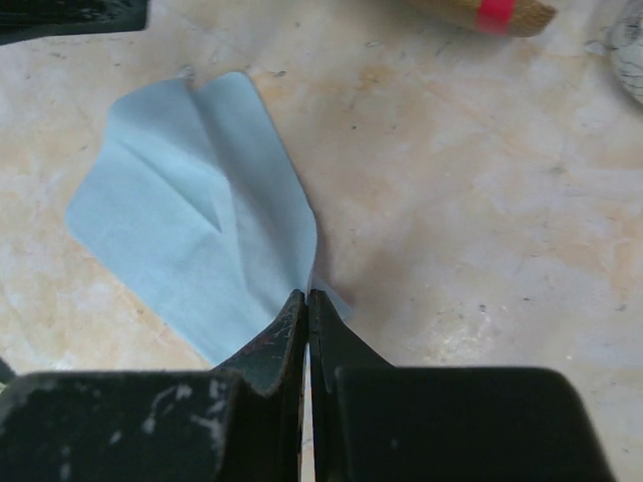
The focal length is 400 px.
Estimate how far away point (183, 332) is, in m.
0.174
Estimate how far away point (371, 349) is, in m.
0.090
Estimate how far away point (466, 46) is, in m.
0.159
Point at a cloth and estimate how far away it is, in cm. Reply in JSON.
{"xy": [191, 206], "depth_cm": 17.5}
